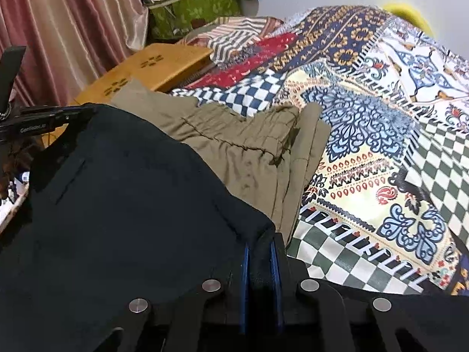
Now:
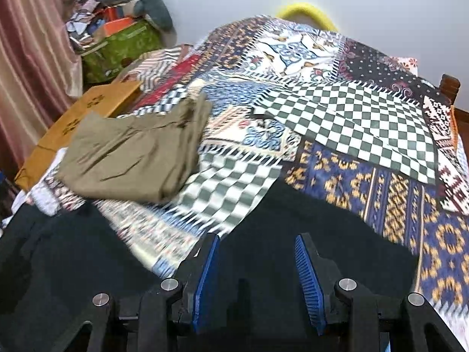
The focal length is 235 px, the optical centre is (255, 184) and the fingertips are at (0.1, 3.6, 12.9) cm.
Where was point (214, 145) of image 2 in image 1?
[329, 217]
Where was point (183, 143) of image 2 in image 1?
[278, 195]
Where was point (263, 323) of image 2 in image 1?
out of view
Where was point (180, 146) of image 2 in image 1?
[275, 200]
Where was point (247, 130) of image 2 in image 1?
[390, 209]
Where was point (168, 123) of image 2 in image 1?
[254, 146]
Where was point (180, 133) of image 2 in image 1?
[277, 177]
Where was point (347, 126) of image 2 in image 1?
out of view
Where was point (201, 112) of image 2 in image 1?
[313, 142]
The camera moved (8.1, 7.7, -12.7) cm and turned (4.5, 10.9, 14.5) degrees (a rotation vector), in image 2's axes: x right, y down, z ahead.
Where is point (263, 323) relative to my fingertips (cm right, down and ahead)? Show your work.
Match in image 1: out of view, so can't triangulate
Depth by eye ≈ 15.6 cm
Right of the camera ≈ 0.6 cm
Down from the camera ≈ 10.6 cm
From the fingertips = (right, down, depth) - fingertips = (0.6, 10.6, 15.6) - (0.1, 3.6, 12.9) = (0.5, 7.0, 2.7) cm
Between the fingers? no
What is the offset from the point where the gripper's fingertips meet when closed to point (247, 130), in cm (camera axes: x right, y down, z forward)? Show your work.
Match in image 1: (390, 209)
Lens distortion: too large to triangulate
Depth by eye ≈ 29.1 cm
Right of the camera ≈ -1.1 cm
Down from the camera ≈ -6.8 cm
From the fingertips = (right, down, depth) - fingertips = (-1.1, -6.8, 29.1) - (0.1, 3.6, 12.9) = (-1.2, -10.4, 16.2) cm
Between the fingers? no
